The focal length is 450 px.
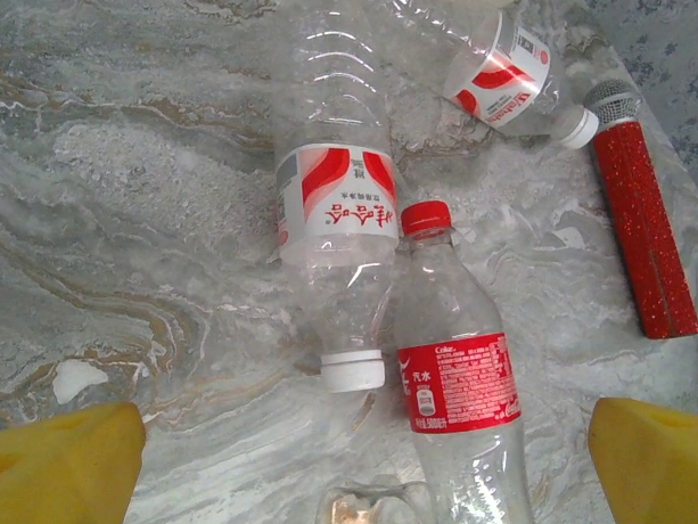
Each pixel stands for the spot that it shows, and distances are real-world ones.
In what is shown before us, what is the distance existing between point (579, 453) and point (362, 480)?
0.173 metres

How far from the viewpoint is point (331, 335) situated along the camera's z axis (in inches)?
8.75

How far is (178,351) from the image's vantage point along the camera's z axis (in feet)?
0.752

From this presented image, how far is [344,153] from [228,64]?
0.118 metres

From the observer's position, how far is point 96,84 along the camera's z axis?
0.810 feet

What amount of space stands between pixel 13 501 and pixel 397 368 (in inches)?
9.04

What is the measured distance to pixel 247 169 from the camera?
0.270 meters

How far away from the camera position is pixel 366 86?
9.67 inches

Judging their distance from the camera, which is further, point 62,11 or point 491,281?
point 491,281

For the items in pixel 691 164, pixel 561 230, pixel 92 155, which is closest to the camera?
pixel 92 155

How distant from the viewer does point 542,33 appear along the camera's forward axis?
43.5 cm

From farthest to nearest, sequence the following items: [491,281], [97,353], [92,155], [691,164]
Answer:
1. [691,164]
2. [491,281]
3. [92,155]
4. [97,353]

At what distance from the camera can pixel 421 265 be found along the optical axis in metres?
0.260

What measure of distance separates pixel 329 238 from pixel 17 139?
165 mm

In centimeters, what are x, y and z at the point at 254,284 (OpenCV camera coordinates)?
(-5.3, 1.3, 25.4)

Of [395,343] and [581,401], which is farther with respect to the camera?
[581,401]

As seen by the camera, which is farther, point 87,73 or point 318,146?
point 87,73

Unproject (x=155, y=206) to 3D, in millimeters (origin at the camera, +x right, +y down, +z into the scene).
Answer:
(-105, -30, 243)

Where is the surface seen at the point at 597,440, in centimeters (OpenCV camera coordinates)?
(5.1, 3.6, 9.0)

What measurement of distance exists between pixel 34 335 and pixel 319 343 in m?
0.139

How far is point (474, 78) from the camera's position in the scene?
313mm

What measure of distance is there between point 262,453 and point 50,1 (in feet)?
0.897

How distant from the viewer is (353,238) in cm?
21.6
